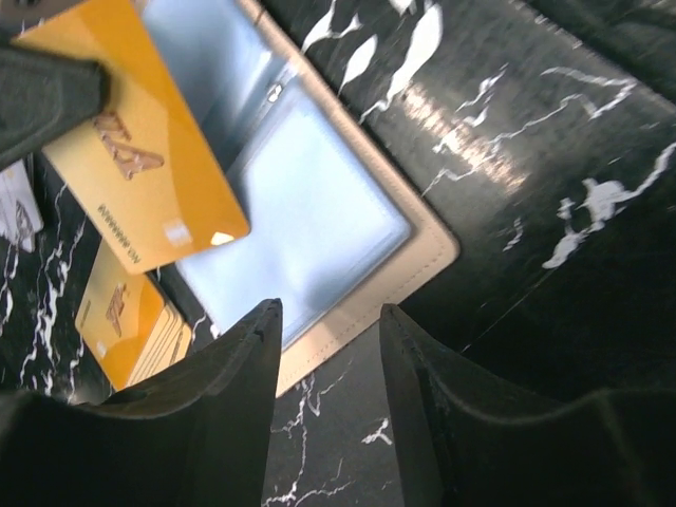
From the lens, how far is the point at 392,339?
11.9 centimetres

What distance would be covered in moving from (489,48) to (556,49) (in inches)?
0.63

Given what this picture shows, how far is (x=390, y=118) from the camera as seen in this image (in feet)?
0.450

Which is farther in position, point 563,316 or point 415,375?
point 563,316

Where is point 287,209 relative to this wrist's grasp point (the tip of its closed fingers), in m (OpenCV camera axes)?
(-0.015, -0.034, 0.010)

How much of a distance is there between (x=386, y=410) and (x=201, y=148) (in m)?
0.111

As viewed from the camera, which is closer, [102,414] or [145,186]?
[102,414]

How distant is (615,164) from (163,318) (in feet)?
0.641

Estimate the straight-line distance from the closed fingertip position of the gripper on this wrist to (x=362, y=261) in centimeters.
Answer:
2.0

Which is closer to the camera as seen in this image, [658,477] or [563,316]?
[658,477]

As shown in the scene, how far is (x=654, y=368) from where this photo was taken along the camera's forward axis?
0.112 m

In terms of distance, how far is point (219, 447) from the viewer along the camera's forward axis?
7.1 centimetres

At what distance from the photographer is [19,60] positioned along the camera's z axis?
13.3cm

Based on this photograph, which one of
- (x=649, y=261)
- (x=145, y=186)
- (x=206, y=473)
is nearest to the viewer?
(x=206, y=473)

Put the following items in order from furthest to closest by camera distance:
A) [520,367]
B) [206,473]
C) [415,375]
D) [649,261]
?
[520,367] → [649,261] → [415,375] → [206,473]

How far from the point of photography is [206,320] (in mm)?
210

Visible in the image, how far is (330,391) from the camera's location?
6.88 inches

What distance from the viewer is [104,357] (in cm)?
26.3

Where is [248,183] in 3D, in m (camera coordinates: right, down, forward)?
(-0.032, -0.025, 0.165)

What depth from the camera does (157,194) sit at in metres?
0.160

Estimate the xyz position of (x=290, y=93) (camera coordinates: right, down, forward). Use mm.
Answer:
(-15, -51, 147)

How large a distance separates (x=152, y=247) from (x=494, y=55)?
0.427ft

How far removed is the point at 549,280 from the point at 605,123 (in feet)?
0.135

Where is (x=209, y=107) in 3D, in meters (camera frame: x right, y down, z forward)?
(-0.048, -0.054, 0.169)

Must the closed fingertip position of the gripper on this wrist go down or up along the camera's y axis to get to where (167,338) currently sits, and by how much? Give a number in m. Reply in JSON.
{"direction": "down", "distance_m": 0.023}

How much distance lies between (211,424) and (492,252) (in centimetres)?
9.1

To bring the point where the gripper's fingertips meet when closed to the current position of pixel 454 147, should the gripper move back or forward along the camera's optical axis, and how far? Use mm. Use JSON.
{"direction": "back", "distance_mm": 21}
